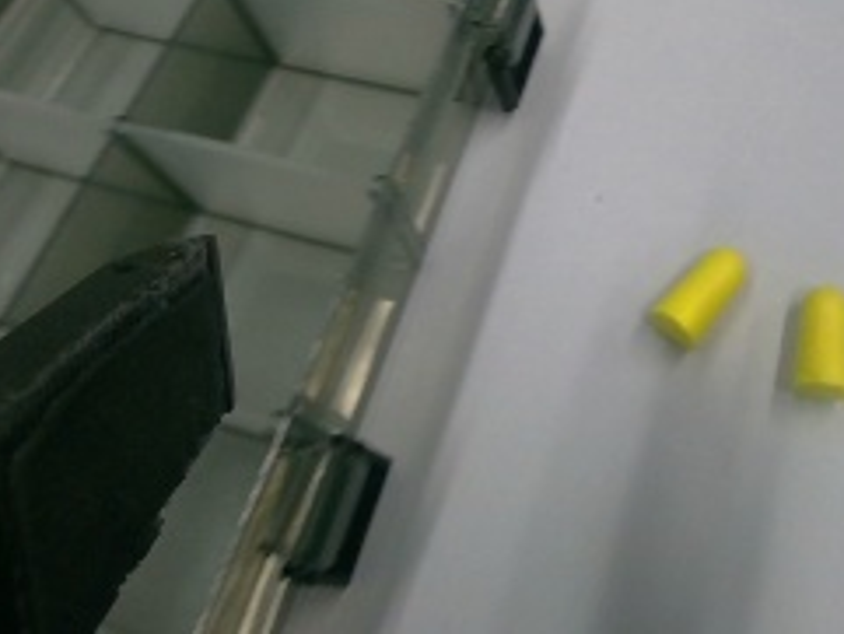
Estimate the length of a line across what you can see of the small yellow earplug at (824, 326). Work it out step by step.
Real size ~ 2.5 cm
Edge pixels: (824, 288), (824, 397)
Size in the image = 397 - 288 = 109 px
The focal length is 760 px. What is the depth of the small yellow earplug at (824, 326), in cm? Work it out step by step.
Distance from the camera = focal length * real size / size in the image = 760 * 2.5 / 109 = 17.4 cm
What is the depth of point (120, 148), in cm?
16.8
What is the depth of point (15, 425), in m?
0.054
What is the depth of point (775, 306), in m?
0.181
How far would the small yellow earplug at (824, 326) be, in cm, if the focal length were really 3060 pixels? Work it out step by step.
Distance from the camera = focal length * real size / size in the image = 3060 * 2.5 / 109 = 70.2 cm
